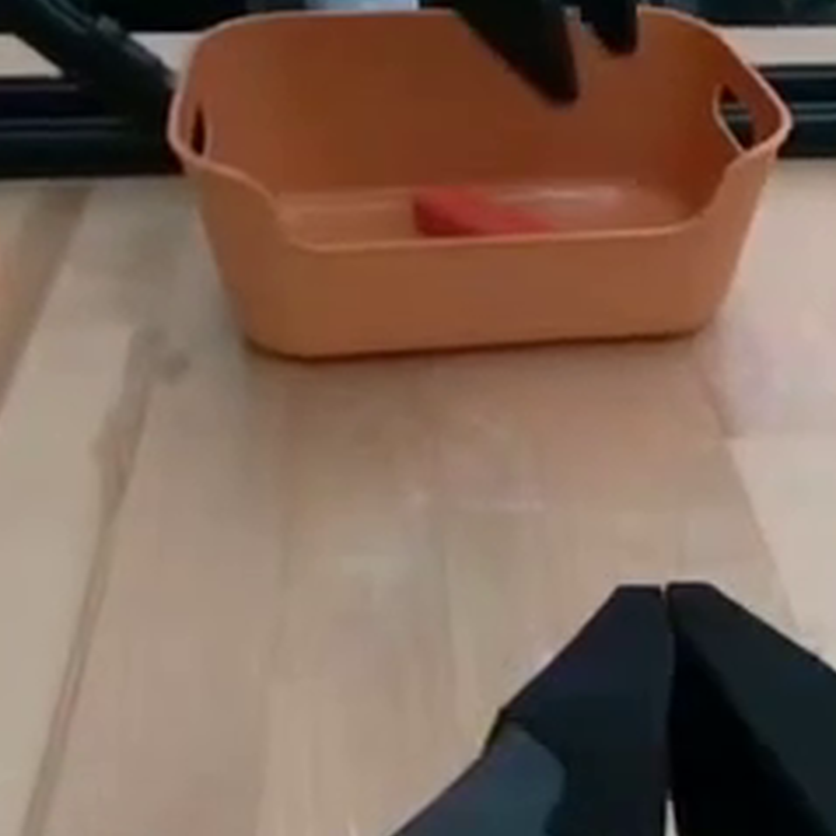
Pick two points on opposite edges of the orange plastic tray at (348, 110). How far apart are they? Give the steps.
Real span ≈ 18.1 cm
Edges: (198, 187), (768, 174)
Apparent span = √((768 − 198)² + (187 − 174)²) = 570 px
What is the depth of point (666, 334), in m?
0.405
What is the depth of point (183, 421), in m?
0.365
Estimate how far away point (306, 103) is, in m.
0.456
